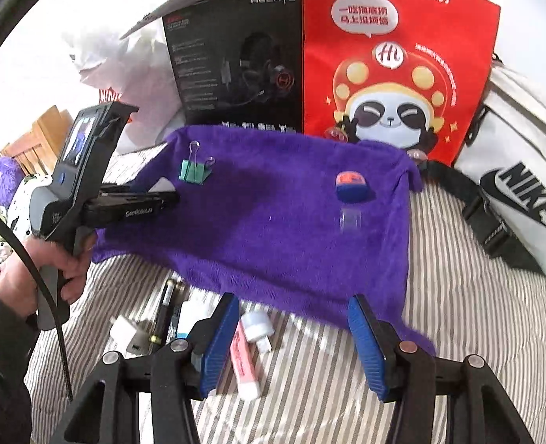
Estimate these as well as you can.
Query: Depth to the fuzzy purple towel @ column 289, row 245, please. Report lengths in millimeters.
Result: 238 millimeters.
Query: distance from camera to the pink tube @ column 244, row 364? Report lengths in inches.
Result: 7 inches.
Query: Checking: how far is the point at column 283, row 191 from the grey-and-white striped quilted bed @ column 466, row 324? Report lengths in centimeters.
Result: 25 centimeters.
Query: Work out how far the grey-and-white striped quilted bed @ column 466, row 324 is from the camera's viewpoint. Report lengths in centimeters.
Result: 16 centimeters.
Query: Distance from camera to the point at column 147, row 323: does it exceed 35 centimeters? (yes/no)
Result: No.
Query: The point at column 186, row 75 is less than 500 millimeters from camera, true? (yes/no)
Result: Yes.
